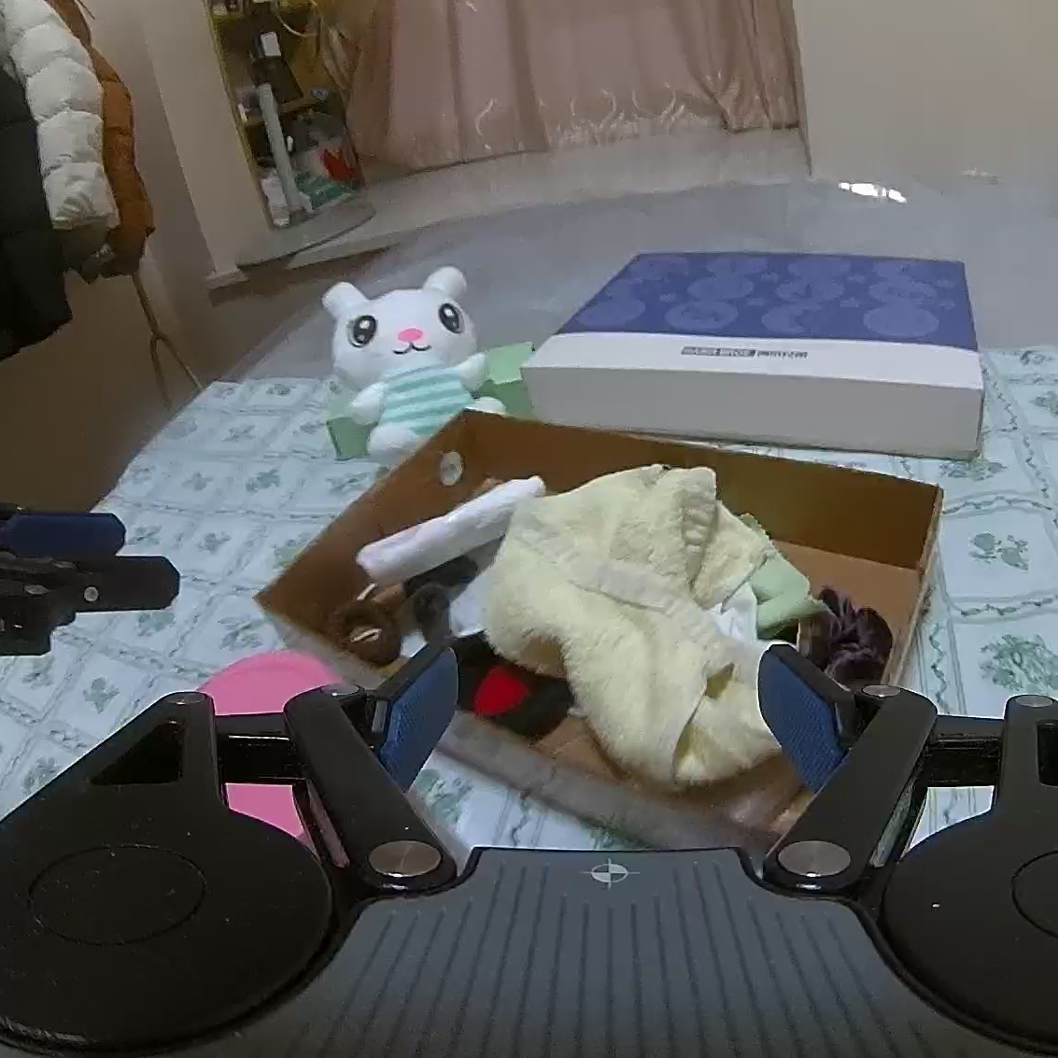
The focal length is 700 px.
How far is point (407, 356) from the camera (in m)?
0.533
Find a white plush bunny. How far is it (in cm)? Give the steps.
Pixel: (404, 347)
Edge pixels: (343, 380), (475, 340)
Apparent size = √((475 - 343)² + (380 - 340)²) = 138 px
Actual size ≈ 11.5 cm
Depth = focal length · actual size / apparent size = 700 · 11.5 / 138 = 58.3 cm
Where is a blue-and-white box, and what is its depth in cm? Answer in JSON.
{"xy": [845, 351], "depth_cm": 48.7}
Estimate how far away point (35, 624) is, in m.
0.151
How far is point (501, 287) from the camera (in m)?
0.891
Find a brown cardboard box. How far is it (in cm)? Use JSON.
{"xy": [861, 533], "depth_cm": 39.0}
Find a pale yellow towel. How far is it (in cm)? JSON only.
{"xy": [607, 575], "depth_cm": 33.0}
